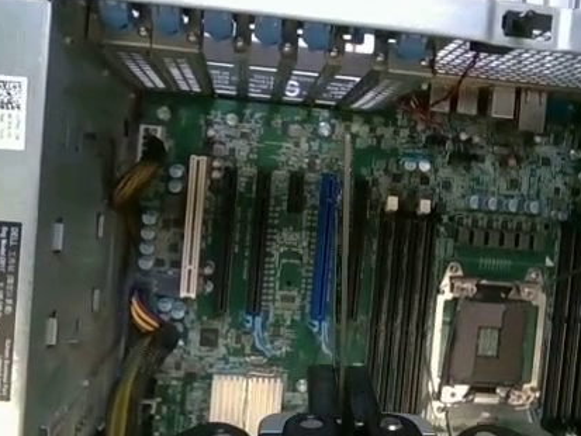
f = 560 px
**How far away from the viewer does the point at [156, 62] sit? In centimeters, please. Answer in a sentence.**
The range from the camera to the point at [156, 62] is 26 cm.

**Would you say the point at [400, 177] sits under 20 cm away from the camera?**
no

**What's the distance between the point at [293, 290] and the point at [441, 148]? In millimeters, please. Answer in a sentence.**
The point at [441, 148] lies at a distance from the point at [293, 290] of about 131 mm.

